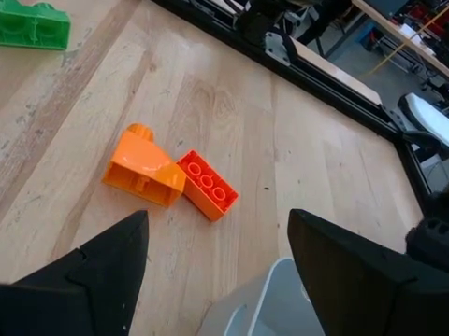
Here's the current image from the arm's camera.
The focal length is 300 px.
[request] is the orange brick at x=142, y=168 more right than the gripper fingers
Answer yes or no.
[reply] No.
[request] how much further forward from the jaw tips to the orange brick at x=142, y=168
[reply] 0.129 metres.
